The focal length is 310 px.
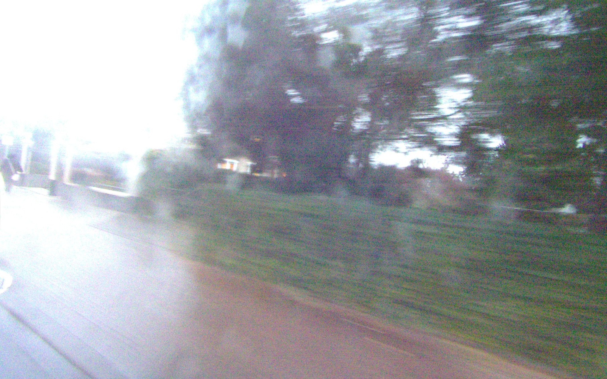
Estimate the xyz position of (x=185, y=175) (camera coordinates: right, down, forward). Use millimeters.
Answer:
(-4462, -826, 11618)

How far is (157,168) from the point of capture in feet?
34.7

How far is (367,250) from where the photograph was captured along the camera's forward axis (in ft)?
12.3

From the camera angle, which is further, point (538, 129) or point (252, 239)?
point (252, 239)

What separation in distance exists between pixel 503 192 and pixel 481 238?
19.8 feet

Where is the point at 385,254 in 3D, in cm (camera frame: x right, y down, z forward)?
(97, 65, 373)

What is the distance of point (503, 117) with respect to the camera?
2604 mm

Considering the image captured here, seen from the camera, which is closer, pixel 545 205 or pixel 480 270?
pixel 480 270

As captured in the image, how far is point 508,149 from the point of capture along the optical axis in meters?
2.97

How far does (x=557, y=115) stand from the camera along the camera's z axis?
239 cm

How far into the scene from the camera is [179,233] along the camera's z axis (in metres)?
8.23

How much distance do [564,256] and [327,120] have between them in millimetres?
3536

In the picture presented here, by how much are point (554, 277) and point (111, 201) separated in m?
12.0

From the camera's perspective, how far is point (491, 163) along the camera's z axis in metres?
3.24

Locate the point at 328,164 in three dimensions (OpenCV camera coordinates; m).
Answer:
(0.39, -0.53, 5.20)

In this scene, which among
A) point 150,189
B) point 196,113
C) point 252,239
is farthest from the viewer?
point 150,189

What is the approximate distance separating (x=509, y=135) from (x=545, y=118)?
0.27 meters

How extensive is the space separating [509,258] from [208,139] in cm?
780

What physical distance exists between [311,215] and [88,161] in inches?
467

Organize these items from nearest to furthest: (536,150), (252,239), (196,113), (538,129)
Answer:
1. (538,129)
2. (536,150)
3. (252,239)
4. (196,113)

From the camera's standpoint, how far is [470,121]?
111 inches

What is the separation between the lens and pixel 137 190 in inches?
399
